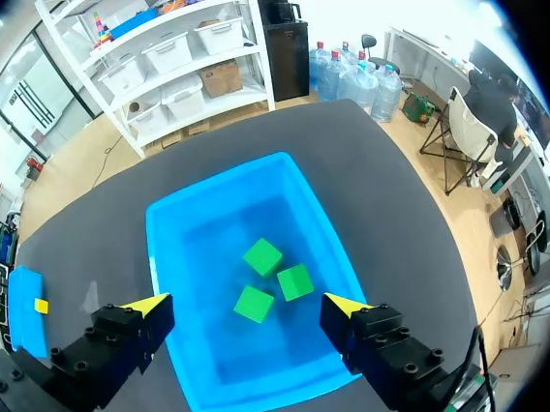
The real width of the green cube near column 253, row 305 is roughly 0.030 metres.
